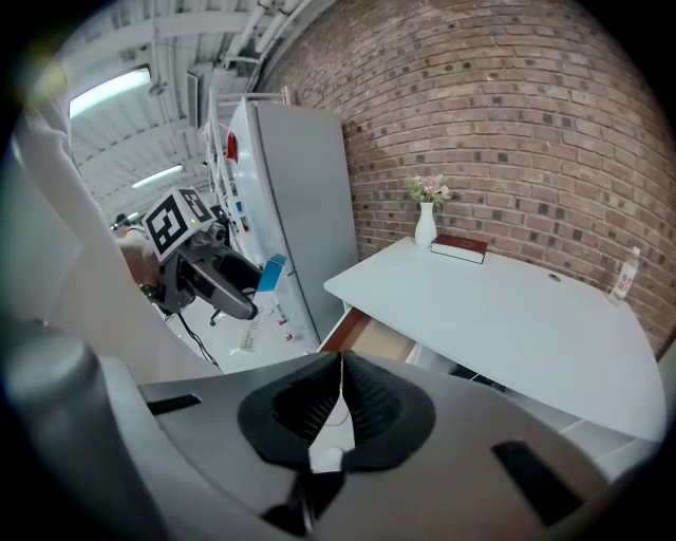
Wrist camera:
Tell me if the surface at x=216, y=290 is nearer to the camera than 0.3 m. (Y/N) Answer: Y
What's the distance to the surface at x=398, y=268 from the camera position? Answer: 59.2 cm or so.
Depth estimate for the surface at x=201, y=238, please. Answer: It's 16.5 cm away.
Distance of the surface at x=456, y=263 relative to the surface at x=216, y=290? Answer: Roughly 72.6 cm.
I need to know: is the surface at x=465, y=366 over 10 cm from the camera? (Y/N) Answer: Y
